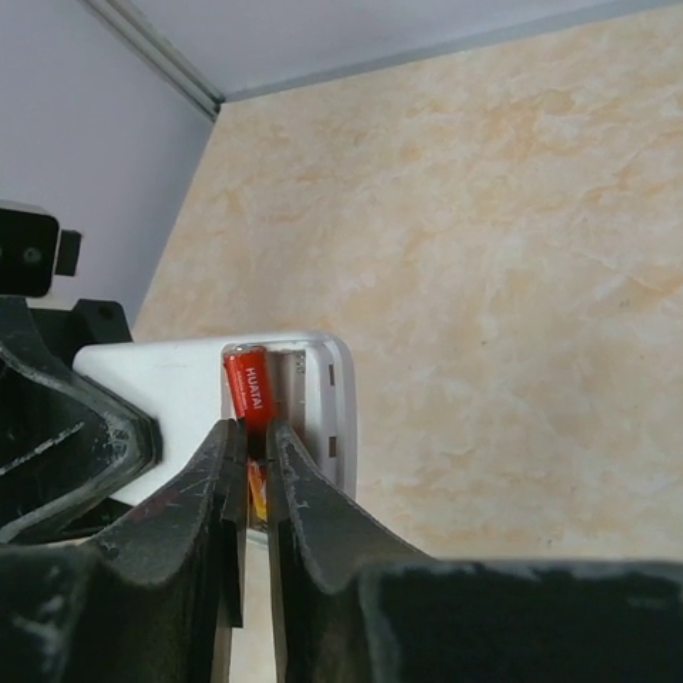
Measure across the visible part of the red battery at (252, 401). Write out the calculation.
Real span ~ 2.1 cm
Edges: (243, 347), (257, 432)
Apparent span = sqrt((257 - 243)**2 + (432 - 347)**2) = 86 px
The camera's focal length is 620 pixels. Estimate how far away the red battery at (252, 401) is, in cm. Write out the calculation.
Distance = focal length * real span / apparent span = 620 * 2.1 / 86 = 15.1 cm
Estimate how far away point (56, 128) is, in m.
0.745
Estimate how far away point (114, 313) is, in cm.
27.9
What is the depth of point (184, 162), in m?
0.892
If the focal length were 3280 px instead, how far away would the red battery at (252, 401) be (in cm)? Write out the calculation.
Distance = focal length * real span / apparent span = 3280 * 2.1 / 86 = 80.1 cm
